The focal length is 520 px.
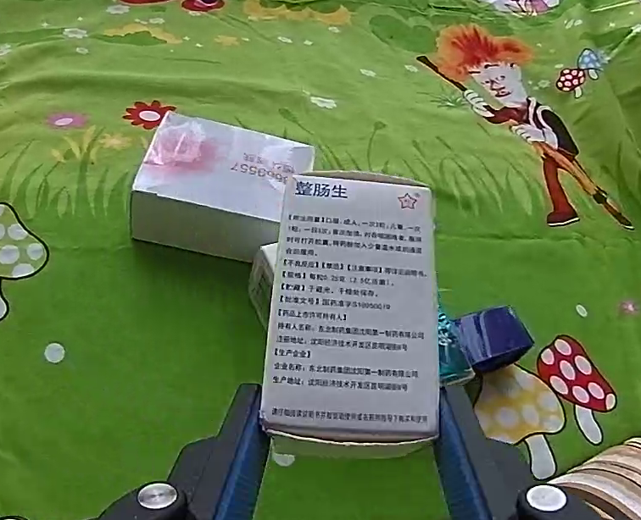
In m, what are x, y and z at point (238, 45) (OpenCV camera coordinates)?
(-0.069, -0.176, 0.401)

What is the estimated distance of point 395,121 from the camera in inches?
15.39

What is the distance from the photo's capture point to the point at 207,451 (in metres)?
0.092

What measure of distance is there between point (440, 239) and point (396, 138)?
0.304 feet

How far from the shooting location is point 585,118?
460mm

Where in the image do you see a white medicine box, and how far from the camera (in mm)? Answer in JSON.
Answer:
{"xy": [353, 302], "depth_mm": 116}

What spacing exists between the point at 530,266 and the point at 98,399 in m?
0.276

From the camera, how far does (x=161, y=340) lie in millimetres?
233

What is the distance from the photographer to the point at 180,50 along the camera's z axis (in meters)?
0.375

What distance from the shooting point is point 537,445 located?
0.828 ft

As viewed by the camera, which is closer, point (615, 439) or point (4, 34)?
point (615, 439)

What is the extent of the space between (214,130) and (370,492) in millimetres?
199

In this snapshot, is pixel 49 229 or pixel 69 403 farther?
pixel 49 229

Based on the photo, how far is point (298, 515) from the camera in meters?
0.202

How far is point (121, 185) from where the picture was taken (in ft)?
0.913

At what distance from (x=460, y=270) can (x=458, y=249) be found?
0.057 ft

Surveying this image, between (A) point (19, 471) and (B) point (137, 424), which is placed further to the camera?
(B) point (137, 424)

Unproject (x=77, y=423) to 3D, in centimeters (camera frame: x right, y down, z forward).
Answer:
(-10.3, 6.9, 19.7)

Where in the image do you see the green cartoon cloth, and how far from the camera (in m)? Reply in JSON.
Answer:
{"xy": [19, 99], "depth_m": 0.295}
